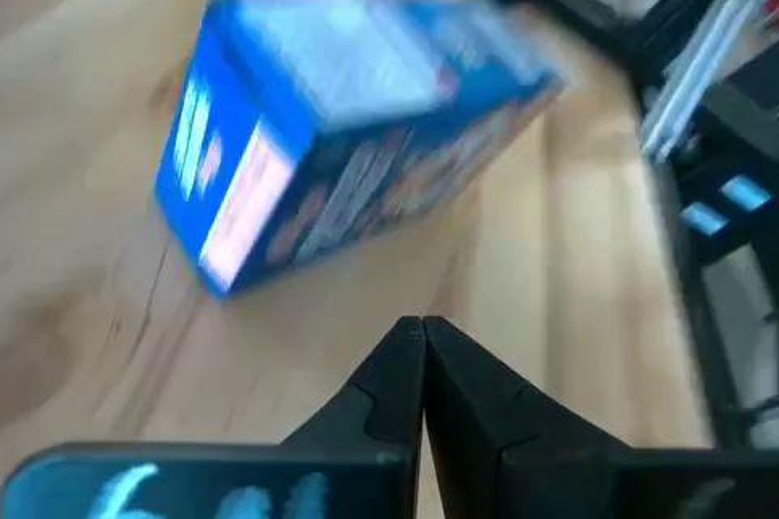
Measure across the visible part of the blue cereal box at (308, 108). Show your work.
Physical span ≈ 12.6 cm
Edge pixels: (159, 173), (508, 22)
Span in pixels = sqrt((508 - 159)^2 + (173 - 22)^2) = 380 px
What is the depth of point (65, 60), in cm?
17.4
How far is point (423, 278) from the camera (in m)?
0.200
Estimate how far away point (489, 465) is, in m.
0.063
